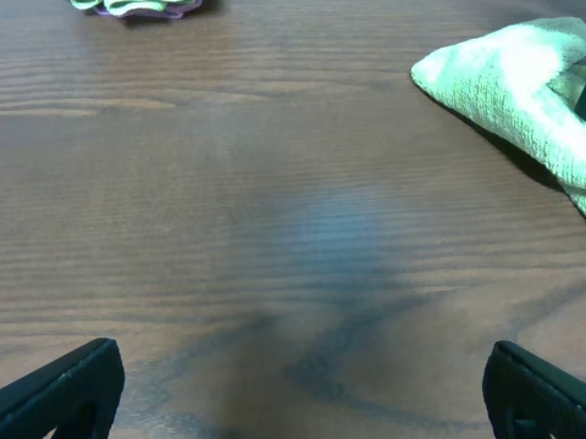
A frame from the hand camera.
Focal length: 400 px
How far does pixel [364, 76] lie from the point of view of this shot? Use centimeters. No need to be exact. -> approx. 34cm
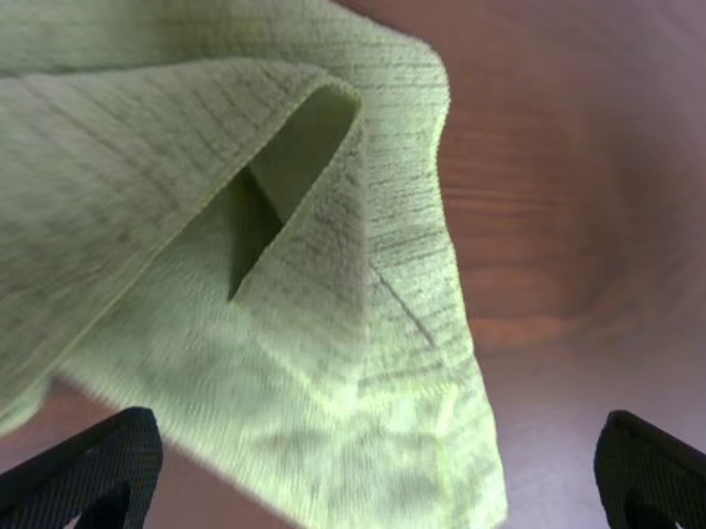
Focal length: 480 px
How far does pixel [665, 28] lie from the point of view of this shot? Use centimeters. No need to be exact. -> approx. 39cm
